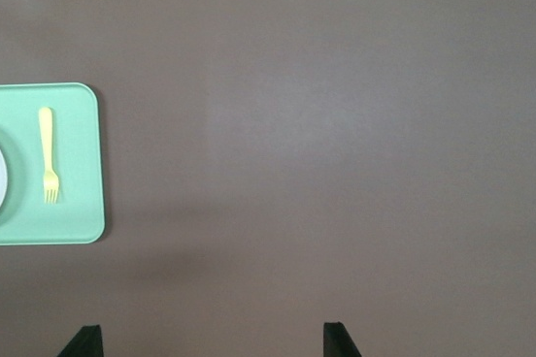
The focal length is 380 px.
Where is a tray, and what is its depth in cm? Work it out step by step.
Position in the image: (4, 109)
Opposite edges: (11, 86), (15, 244)
Size in pixels = sqrt((15 - 11)^2 + (244 - 86)^2) = 158 px
True size ≈ 26.5 cm
Distance = focal length * true size / size in pixels = 380 * 26.5 / 158 = 63.7 cm
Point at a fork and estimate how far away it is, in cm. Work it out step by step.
Position in the image: (51, 180)
Opposite edges: (46, 107), (52, 202)
Size in pixels = sqrt((52 - 46)^2 + (202 - 107)^2) = 95 px
True size ≈ 15.9 cm
Distance = focal length * true size / size in pixels = 380 * 15.9 / 95 = 63.6 cm
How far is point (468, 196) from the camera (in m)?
0.62
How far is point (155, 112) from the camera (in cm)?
61.4
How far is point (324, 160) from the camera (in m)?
0.62
